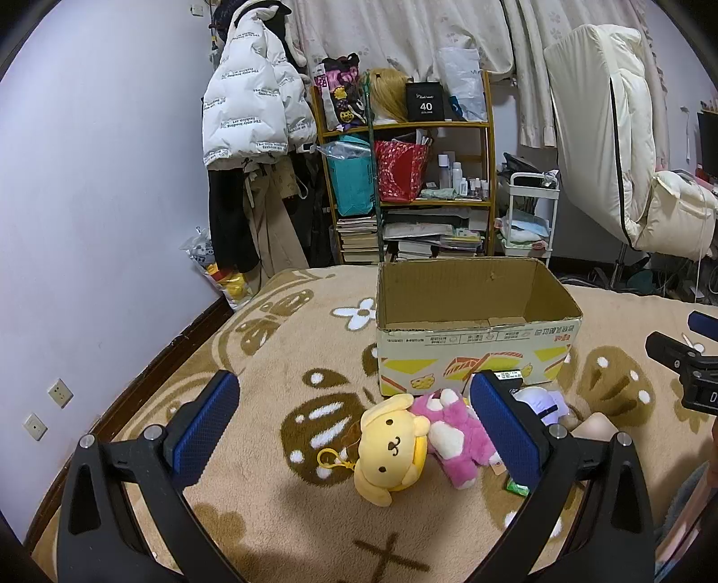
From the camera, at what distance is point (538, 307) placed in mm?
351

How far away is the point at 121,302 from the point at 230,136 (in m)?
0.77

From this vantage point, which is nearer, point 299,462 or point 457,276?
point 299,462

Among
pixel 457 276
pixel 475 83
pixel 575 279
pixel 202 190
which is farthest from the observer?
pixel 202 190

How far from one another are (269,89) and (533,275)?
0.95 metres

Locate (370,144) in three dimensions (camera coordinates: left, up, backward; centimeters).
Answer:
(-6.0, 56.7, -95.3)

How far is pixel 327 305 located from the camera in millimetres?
511

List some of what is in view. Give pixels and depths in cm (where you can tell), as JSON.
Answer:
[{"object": "open cardboard box", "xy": [476, 345], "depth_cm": 26.2}, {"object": "shelf", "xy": [441, 202], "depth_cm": 103.4}, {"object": "wall", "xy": [90, 224]}, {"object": "white trolley", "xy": [532, 215], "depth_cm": 95.3}, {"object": "pink plush", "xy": [453, 440], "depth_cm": 22.7}, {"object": "purple round plush", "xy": [541, 402], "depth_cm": 23.0}]

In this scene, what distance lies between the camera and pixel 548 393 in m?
0.25

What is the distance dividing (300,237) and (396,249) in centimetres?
44.7

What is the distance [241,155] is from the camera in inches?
29.54

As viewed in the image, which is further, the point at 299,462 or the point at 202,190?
the point at 202,190

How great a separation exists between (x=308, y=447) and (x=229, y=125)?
2.960 feet

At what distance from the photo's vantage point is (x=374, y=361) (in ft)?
1.23

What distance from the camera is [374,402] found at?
32.1 centimetres

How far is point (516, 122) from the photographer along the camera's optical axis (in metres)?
0.94

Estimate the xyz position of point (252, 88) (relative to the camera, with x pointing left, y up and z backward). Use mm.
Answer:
(343, 683, -690)

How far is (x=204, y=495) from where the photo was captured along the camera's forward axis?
0.708 feet
